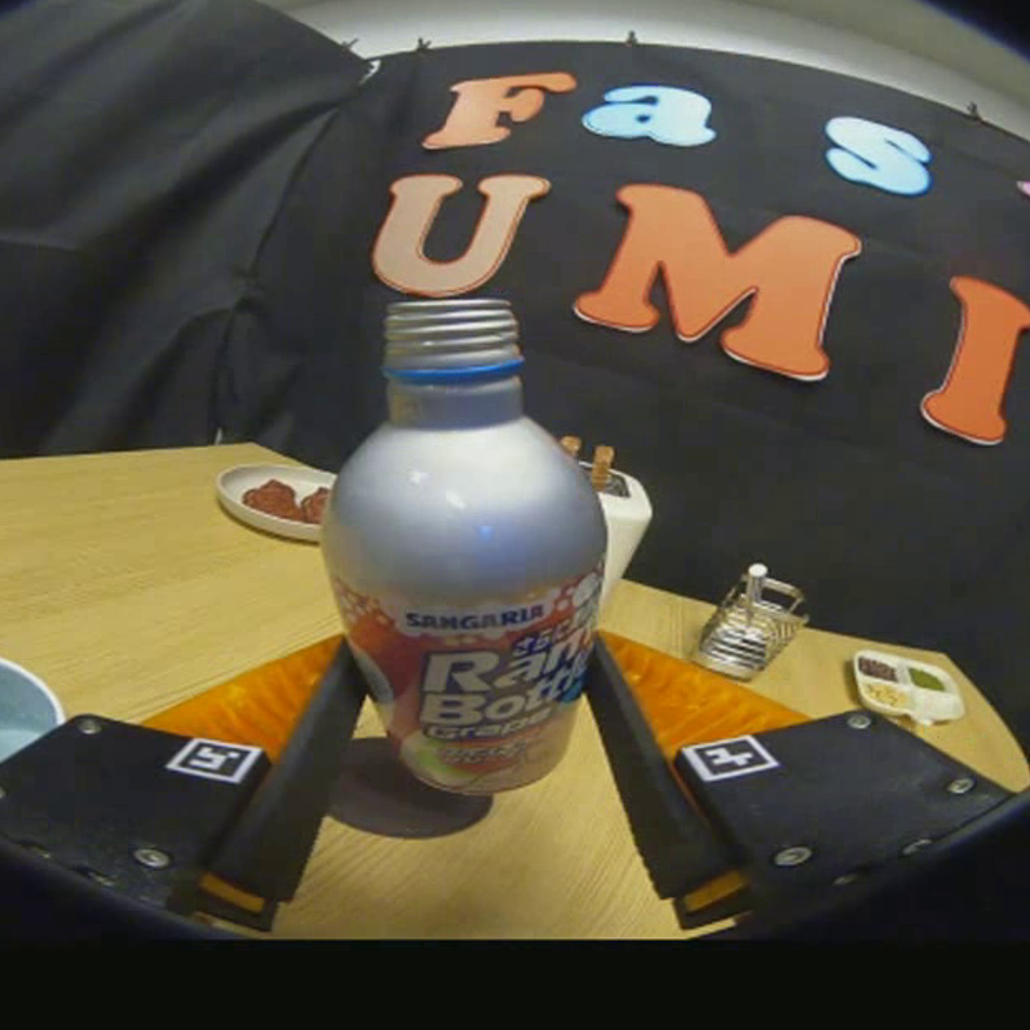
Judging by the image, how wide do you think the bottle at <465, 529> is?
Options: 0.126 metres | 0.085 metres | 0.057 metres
0.057 metres
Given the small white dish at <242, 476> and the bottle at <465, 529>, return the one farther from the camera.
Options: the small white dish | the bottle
the small white dish
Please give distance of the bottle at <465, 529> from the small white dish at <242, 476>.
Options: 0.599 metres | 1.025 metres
0.599 metres
